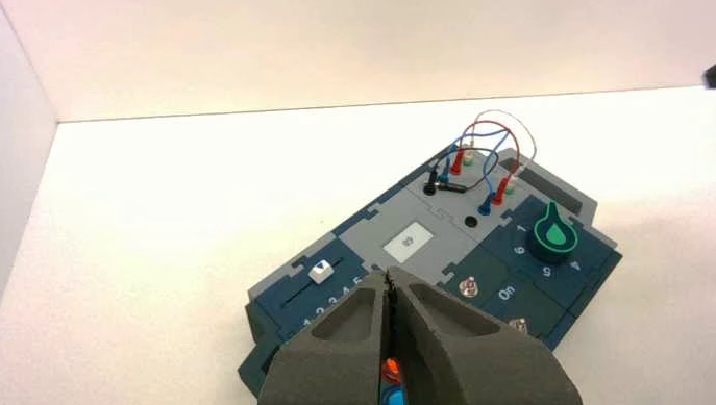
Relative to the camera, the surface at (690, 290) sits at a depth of 53 centimetres.
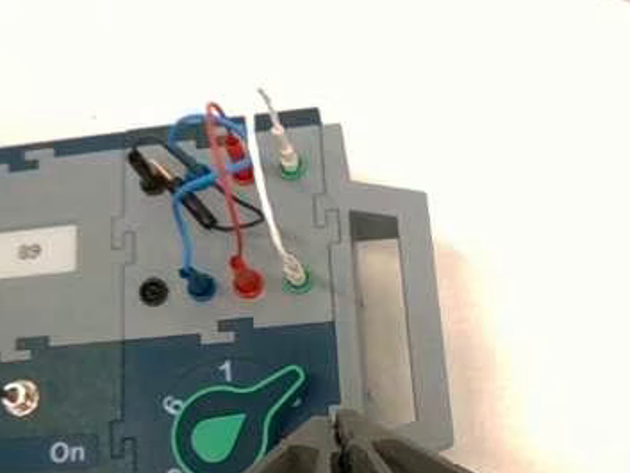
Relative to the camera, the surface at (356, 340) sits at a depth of 33 centimetres.
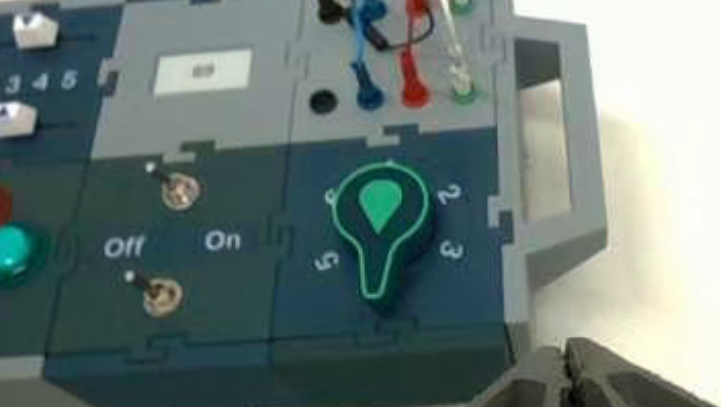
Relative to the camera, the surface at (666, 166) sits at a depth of 47 centimetres.
